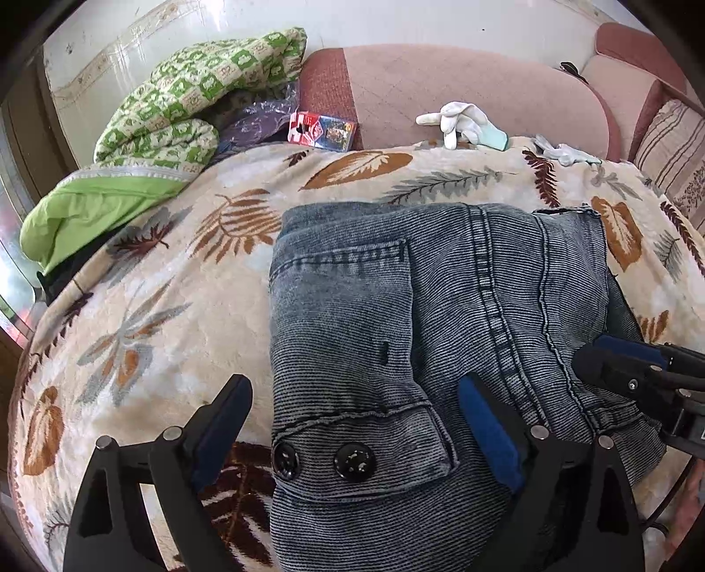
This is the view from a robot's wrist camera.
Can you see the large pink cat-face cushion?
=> No.
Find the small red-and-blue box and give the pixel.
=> (322, 129)
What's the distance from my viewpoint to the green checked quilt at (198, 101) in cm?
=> 30.7
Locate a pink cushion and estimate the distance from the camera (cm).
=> (463, 93), 34.2 centimeters
